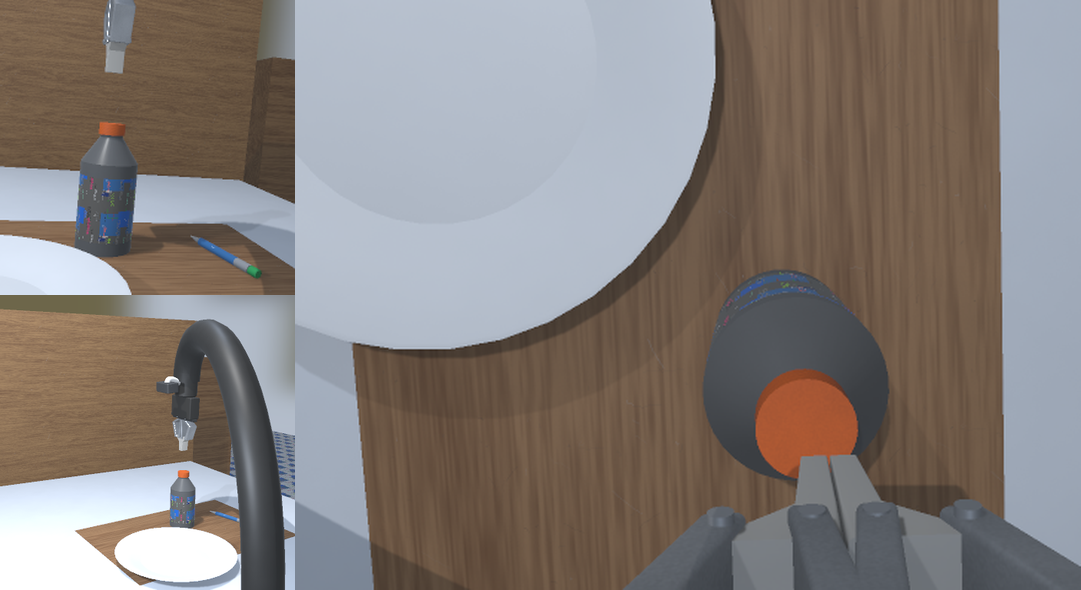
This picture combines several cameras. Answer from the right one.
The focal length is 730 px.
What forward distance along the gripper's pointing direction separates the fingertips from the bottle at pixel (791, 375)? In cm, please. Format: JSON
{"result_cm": 6.5}

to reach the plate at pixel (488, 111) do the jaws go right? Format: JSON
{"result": false}

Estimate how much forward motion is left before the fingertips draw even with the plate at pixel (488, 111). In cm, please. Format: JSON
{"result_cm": 19.5}

